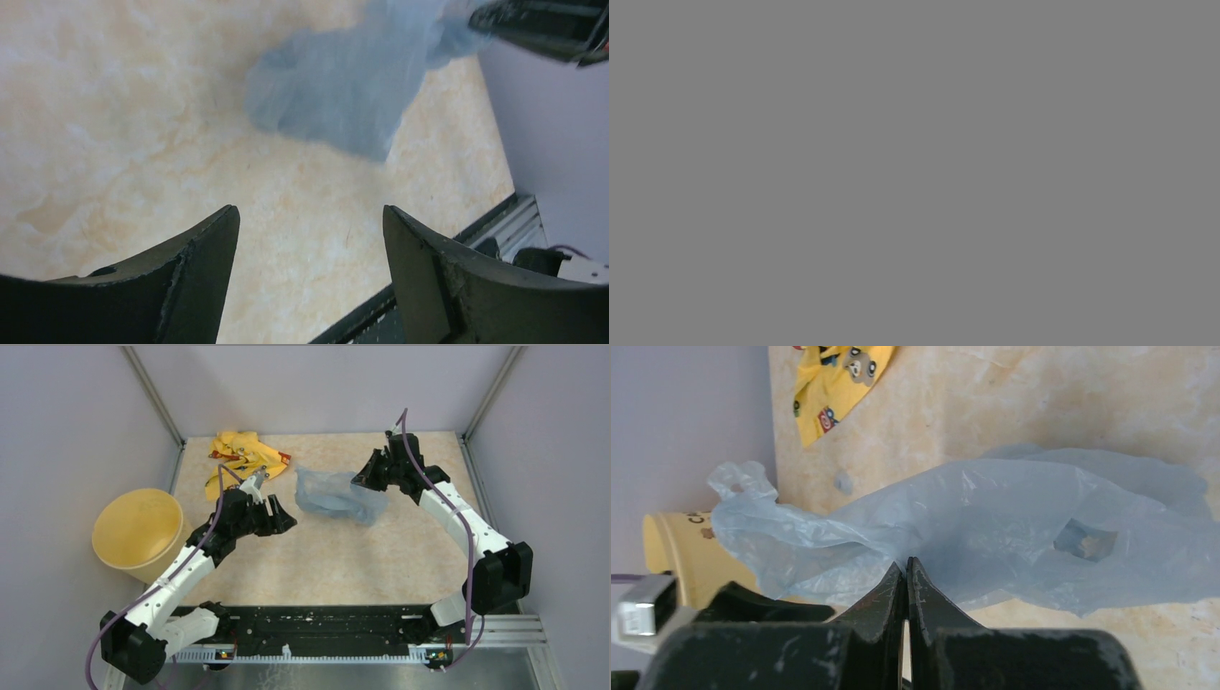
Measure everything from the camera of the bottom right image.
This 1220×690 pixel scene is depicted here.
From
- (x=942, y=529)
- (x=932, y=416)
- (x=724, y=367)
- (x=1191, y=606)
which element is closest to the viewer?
(x=942, y=529)

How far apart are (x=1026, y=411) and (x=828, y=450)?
372mm

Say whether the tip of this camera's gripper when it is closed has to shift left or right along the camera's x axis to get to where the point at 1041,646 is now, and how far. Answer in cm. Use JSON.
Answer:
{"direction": "right", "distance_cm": 1.7}

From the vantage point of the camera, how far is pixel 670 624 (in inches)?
11.19

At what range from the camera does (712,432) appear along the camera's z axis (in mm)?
668

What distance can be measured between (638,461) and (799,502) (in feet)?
0.98

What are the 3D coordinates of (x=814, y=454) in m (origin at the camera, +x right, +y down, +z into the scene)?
(-0.198, -0.128, 0.605)

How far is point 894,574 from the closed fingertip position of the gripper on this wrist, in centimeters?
3.2

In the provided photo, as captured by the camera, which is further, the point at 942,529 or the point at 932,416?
the point at 932,416

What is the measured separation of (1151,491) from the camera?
0.840 feet

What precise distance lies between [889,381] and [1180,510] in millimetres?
377

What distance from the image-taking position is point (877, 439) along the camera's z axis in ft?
1.57

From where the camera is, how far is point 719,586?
50.7 centimetres

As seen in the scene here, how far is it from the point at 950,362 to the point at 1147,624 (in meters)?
0.35

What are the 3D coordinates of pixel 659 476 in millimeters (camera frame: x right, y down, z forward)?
(-511, -86, 611)

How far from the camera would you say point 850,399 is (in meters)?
0.51

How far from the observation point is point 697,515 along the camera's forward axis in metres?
0.54

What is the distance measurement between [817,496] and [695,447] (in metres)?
0.29

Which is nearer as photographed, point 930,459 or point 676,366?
point 930,459

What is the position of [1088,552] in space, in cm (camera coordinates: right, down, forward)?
(12.6, 2.4, 22.4)

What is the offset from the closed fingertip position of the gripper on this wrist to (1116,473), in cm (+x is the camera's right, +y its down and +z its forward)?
(17.7, -6.1, 11.7)

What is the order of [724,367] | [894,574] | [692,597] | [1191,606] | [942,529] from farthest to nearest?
[724,367]
[692,597]
[1191,606]
[942,529]
[894,574]

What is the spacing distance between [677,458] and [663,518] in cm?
19.9

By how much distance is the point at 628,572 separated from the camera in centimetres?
59.3

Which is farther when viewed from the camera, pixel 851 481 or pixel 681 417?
pixel 681 417

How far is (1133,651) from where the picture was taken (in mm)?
286

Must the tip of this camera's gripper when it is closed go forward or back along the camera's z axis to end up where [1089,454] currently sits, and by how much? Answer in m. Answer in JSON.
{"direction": "forward", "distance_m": 0.130}
